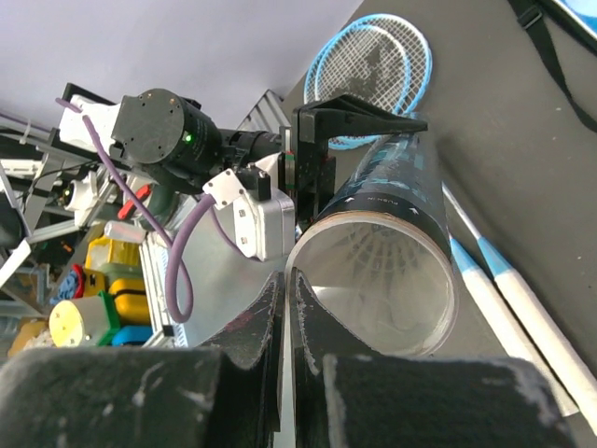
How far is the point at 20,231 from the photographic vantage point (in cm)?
57.5

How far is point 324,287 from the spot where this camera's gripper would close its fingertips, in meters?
0.023

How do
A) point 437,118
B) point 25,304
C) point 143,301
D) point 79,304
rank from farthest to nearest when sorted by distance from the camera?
point 25,304 → point 143,301 → point 79,304 → point 437,118

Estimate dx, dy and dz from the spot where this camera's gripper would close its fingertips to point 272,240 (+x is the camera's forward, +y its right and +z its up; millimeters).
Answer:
(83, -12, 12)

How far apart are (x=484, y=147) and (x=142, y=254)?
2.960 ft

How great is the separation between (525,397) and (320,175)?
29.0 centimetres

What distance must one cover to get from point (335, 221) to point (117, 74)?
665 mm

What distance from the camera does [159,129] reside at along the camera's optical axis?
10.19 inches

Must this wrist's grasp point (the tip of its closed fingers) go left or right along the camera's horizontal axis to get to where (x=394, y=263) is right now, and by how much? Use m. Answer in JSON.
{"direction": "right", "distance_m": 0.049}

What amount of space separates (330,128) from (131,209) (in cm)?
81.1

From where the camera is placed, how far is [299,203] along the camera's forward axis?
313mm

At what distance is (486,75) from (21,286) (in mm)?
4227

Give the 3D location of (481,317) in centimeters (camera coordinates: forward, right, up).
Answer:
(41.8, 21.1, -10.4)

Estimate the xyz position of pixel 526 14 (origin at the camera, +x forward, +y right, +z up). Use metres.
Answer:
(0.448, 0.283, 0.264)

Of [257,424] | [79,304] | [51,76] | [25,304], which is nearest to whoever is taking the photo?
[257,424]

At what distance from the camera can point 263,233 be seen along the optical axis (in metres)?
0.228

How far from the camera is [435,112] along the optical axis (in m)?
0.510

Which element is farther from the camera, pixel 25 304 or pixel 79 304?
pixel 25 304

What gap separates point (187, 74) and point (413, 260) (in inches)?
26.28

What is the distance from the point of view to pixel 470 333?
424mm

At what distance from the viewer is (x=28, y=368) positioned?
0.034m

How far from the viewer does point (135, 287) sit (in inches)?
79.27

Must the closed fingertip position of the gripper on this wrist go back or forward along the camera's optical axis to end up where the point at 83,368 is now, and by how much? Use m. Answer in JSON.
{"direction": "back", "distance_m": 0.116}

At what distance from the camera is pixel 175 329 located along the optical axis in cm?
83.7

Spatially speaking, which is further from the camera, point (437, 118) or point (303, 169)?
point (437, 118)

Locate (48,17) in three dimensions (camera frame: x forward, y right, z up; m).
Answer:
(0.545, -0.377, 0.316)
